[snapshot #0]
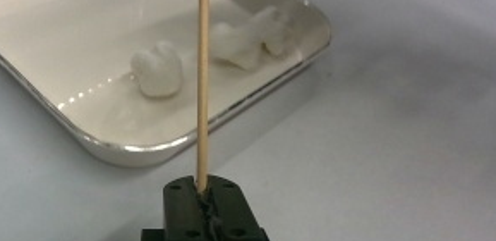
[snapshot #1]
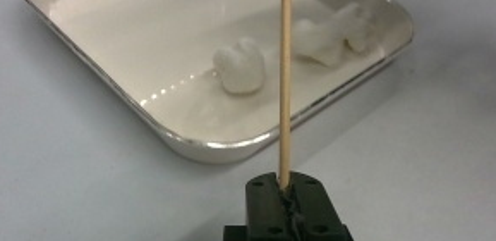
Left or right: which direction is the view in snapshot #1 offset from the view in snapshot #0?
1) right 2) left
2) left
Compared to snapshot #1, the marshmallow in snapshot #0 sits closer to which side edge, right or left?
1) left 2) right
1) left
